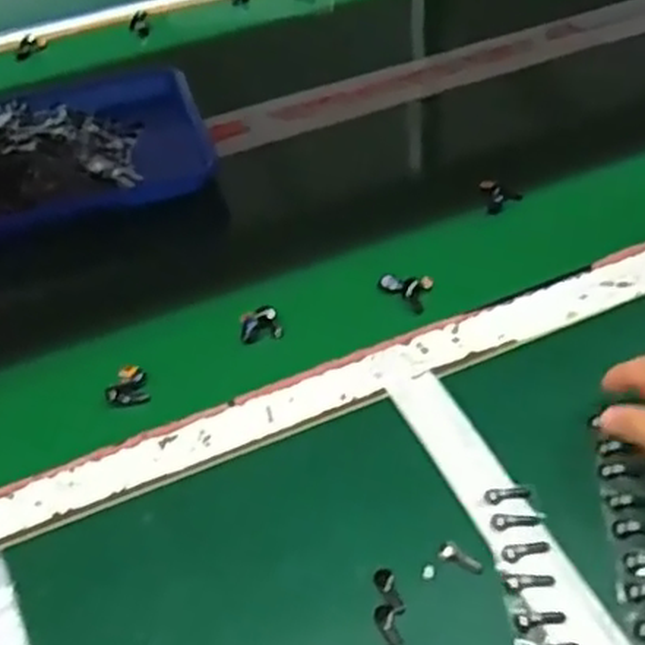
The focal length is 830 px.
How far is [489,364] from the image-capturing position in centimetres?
59.7

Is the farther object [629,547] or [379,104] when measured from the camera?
[379,104]

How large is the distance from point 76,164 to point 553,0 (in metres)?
0.838

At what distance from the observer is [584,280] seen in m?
0.651

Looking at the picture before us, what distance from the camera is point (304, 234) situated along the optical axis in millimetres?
1710

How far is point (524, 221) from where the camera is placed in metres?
0.720

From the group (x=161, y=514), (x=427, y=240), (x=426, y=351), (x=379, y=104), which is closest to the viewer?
(x=161, y=514)

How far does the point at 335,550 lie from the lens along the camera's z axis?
1.622 feet

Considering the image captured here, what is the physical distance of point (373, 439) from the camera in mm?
556

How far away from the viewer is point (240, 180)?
63.30 inches

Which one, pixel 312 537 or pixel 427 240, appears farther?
pixel 427 240

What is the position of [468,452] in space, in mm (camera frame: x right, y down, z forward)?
(95, 84, 541)

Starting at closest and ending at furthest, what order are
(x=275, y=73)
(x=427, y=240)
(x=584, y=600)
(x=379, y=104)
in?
1. (x=584, y=600)
2. (x=427, y=240)
3. (x=379, y=104)
4. (x=275, y=73)

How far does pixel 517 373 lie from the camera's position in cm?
58.8

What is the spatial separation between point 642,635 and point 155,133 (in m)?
0.623

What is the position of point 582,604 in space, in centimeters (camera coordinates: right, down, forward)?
(14.3, 15.5, 46.3)

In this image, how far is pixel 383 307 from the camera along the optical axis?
2.128 feet

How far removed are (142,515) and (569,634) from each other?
10.28 inches

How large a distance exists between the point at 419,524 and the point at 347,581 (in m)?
0.057

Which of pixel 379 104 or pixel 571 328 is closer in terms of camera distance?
pixel 571 328

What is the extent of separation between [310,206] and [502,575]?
1279mm

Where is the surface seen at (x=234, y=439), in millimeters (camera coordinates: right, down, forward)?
(-59, 79, 565)

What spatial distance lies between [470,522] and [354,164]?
125.4 cm
